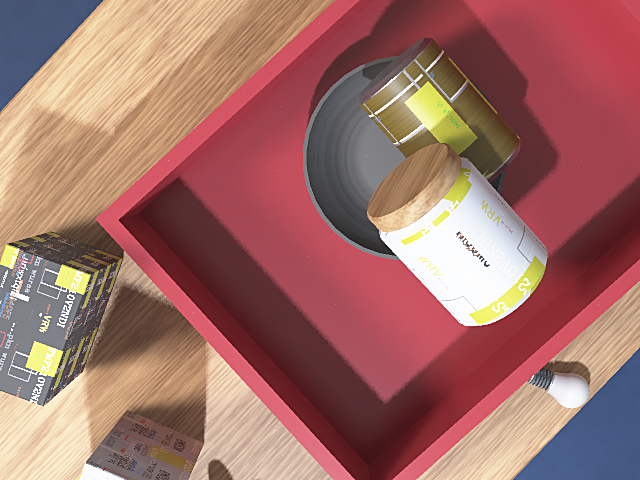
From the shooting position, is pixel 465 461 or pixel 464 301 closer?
pixel 464 301

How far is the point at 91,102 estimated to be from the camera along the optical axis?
122.3cm

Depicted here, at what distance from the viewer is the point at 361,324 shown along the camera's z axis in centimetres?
122.9

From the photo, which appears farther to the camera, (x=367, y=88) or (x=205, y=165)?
(x=205, y=165)

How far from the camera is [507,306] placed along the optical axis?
107.7 cm

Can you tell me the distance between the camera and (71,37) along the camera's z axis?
1221mm

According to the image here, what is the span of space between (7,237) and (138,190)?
176 millimetres

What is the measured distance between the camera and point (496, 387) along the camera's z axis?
1.113 metres

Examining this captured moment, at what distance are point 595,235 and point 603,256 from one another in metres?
0.018

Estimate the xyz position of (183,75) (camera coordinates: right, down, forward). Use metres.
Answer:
(-0.110, -0.132, 1.221)

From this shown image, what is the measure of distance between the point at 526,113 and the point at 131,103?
0.318 meters

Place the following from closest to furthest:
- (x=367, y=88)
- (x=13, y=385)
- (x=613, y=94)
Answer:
(x=13, y=385)
(x=367, y=88)
(x=613, y=94)

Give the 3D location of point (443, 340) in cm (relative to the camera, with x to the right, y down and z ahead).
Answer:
(10.0, 8.1, 122.9)

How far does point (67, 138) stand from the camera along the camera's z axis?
1.225 m

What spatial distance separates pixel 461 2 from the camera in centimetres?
121.3

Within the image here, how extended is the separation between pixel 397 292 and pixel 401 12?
0.737 ft

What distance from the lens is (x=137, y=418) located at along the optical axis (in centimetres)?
122.2
